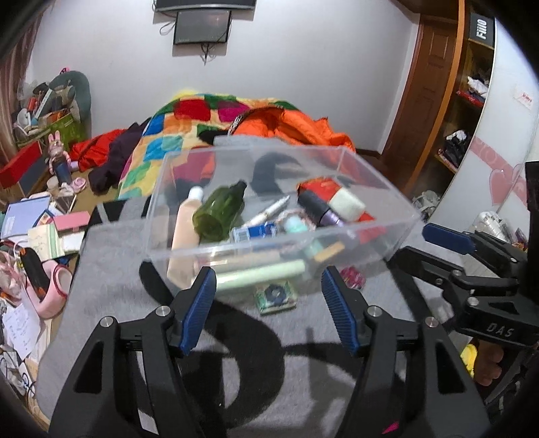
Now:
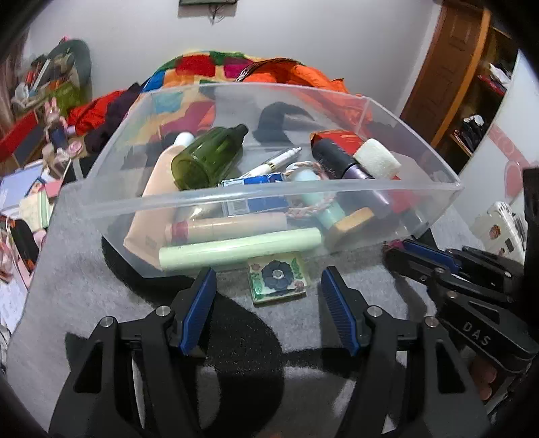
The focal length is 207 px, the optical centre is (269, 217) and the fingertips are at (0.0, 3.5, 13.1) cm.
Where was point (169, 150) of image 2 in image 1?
[187, 203]
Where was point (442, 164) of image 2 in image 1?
[403, 201]
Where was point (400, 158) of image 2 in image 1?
[368, 199]
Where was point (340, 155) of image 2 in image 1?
[318, 204]
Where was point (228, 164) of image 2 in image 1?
[234, 215]
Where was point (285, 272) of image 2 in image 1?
[280, 291]
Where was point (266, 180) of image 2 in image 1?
[264, 228]
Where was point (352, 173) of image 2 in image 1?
[327, 217]
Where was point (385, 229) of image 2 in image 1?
[356, 256]
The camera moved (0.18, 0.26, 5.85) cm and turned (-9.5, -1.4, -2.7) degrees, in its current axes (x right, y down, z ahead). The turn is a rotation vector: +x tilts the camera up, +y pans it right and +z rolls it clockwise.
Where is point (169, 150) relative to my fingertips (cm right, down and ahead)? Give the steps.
Match in image 1: (187, 203)
Lens distortion: too large to triangulate
Estimated depth ≈ 17.5 cm
Right of the camera ≈ -9.6 cm
Down from the camera ≈ -6.5 cm
Offset = (right, down, depth) − fingertips = (-9.6, -6.5, 17.5) − (0.0, 3.5, 13.1) = (-9.6, -10.0, 4.4) cm
Between the fingers? no
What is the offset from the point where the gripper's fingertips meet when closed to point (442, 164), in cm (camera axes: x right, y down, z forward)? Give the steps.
Match in image 1: (403, 201)
Lens distortion: too large to triangulate
Estimated depth ≈ 13.3 cm
Right of the camera ≈ 15.5 cm
Down from the camera ≈ -4.7 cm
Offset = (right, down, depth) − fingertips = (15.5, -4.7, 13.3) − (0.0, 3.5, 13.1) = (15.5, -8.2, 0.2) cm
Between the fingers? no
